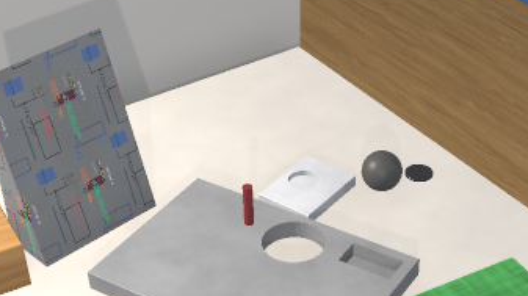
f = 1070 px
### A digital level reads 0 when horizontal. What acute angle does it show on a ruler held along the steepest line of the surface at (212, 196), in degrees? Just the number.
0

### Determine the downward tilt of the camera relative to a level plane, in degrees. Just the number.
34

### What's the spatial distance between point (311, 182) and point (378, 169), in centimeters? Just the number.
6.1

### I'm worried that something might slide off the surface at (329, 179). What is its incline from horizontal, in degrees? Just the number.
0

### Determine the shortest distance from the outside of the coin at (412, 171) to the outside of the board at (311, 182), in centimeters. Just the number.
4.5

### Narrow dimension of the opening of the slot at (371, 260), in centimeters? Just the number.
2.4

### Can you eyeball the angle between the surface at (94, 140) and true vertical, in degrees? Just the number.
17

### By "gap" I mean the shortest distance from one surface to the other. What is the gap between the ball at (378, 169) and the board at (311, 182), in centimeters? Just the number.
0.6

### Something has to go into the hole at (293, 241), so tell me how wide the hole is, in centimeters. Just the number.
4.9

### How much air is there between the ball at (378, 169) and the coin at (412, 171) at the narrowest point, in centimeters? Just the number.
1.4

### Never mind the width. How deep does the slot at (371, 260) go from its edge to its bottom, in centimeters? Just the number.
1.2

